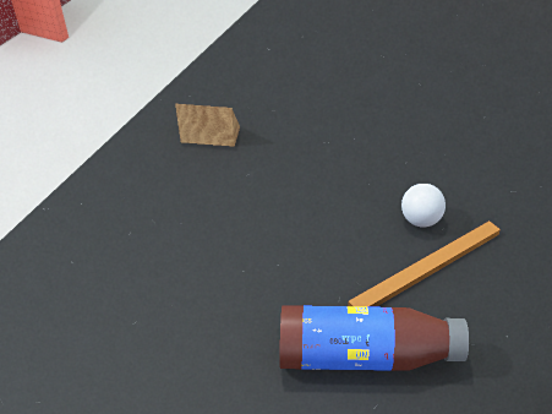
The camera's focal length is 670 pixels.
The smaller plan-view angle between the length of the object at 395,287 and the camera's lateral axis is 34°.
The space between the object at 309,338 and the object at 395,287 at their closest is 0.7 in.
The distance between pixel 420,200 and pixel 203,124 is 9.0 in.
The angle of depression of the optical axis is 42°.
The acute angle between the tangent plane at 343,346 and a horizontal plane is 52°.
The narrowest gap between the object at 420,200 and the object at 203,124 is 7.2 in.
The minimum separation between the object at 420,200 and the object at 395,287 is 0.9 in.
